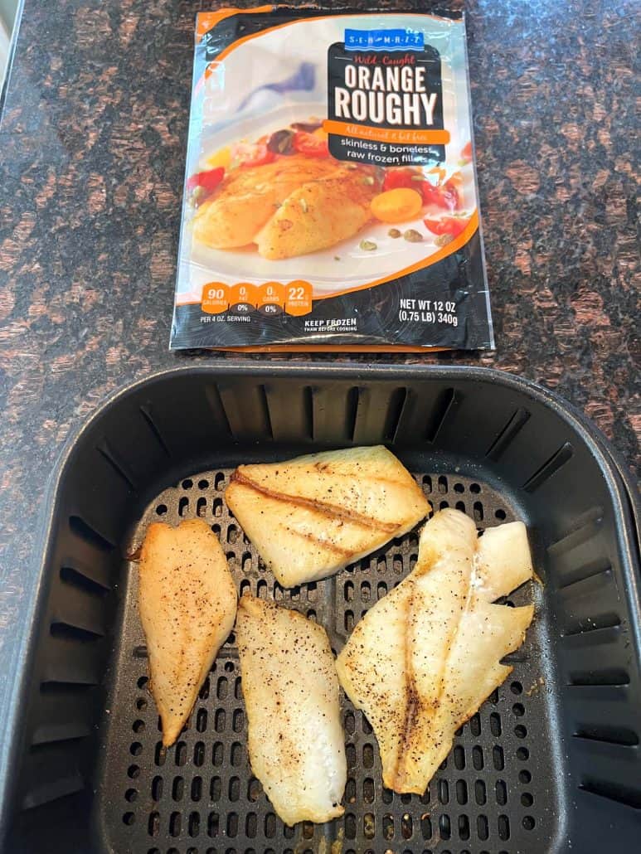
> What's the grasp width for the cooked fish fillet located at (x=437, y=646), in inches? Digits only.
3.2
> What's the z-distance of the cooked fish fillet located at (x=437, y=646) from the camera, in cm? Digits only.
47.1
